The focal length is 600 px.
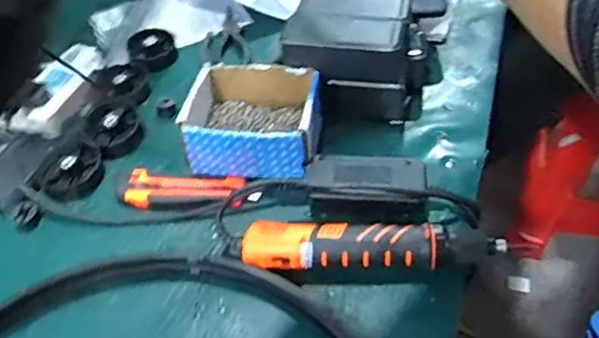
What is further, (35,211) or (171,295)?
(35,211)

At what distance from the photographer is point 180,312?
1.839ft

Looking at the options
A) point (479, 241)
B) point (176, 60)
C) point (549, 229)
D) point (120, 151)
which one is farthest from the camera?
point (549, 229)

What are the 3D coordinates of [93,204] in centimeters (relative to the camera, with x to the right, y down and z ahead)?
(-22.3, 3.8, 64.9)

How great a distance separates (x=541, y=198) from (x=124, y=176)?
3.287ft

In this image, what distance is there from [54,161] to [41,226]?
0.262 feet

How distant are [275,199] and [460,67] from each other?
11.87 inches

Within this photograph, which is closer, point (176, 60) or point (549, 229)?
point (176, 60)

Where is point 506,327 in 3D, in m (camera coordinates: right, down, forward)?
(0.435, 0.333, 1.259)

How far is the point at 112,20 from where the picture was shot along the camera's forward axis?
85.2cm

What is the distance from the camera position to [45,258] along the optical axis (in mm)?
607

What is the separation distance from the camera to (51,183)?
660mm

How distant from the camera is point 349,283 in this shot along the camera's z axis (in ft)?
1.843

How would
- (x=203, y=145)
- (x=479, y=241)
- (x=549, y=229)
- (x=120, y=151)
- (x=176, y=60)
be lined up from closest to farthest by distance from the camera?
(x=479, y=241) < (x=203, y=145) < (x=120, y=151) < (x=176, y=60) < (x=549, y=229)

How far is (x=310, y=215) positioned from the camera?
62.1 cm

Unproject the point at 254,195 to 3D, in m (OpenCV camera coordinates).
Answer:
(-0.048, 0.028, 0.637)

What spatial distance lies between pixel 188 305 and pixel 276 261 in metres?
0.095

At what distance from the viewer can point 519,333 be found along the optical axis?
1.260 meters

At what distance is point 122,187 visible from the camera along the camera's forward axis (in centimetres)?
66.0

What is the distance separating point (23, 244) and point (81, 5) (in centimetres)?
44.4

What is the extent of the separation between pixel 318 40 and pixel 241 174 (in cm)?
16.7

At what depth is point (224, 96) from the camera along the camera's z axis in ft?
2.279

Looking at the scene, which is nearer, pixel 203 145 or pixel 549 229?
pixel 203 145
